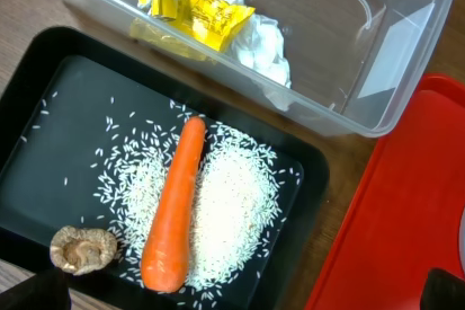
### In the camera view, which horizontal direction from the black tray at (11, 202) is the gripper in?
right

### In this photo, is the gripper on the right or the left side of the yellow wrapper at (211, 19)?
right

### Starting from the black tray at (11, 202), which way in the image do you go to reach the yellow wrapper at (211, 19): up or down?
up

